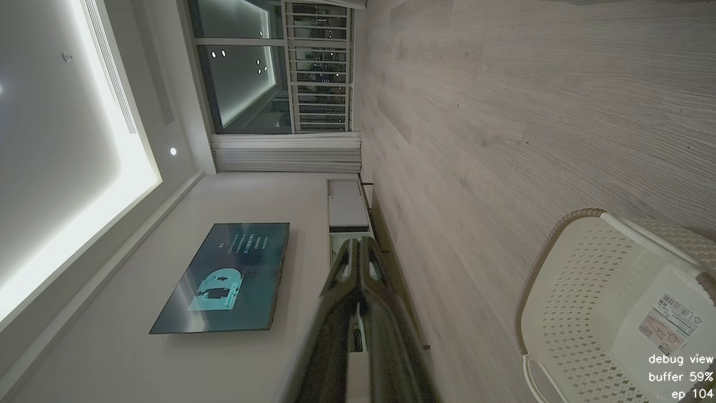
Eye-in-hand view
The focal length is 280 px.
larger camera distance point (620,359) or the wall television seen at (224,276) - The wall television seen at (224,276)
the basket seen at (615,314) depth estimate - 0.5 m
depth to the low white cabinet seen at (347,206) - 2.5 m
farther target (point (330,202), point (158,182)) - Point (158,182)
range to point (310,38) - 3.9 m
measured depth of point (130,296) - 2.1 m
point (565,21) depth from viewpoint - 0.6 m
